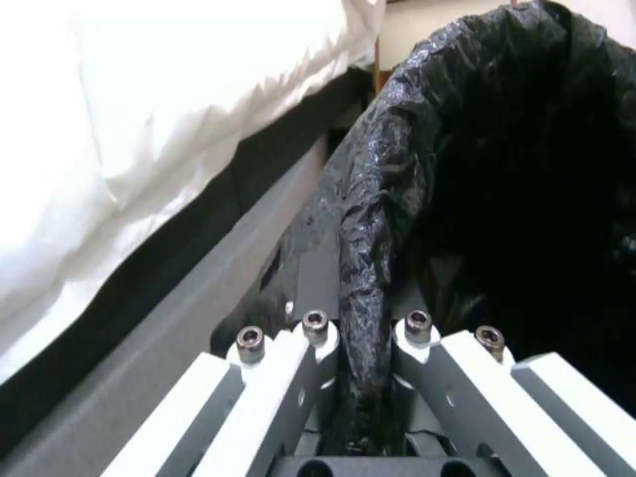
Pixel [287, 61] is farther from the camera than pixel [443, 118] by 41.9 centimetres.
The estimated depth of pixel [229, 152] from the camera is 49.2 centimetres.
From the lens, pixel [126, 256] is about 35.0 centimetres away.
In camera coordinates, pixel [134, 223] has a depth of 35.4 centimetres.
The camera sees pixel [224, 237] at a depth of 55.3 centimetres.
